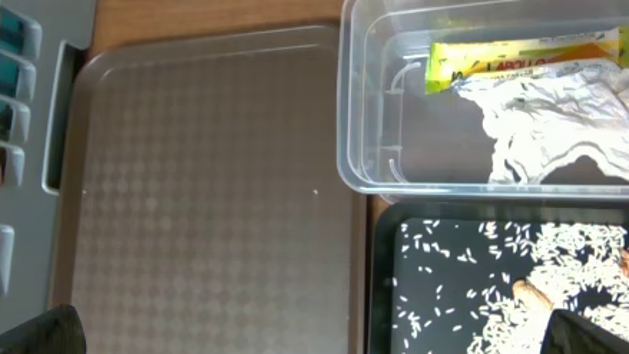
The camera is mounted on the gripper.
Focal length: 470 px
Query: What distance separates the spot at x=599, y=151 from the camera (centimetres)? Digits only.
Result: 30.7
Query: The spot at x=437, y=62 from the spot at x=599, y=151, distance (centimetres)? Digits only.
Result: 12.4
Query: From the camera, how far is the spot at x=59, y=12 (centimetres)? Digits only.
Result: 44.2
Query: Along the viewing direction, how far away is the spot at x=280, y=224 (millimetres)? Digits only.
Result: 384
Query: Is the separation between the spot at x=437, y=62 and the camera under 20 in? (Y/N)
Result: Y
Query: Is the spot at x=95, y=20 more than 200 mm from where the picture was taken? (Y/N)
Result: Y
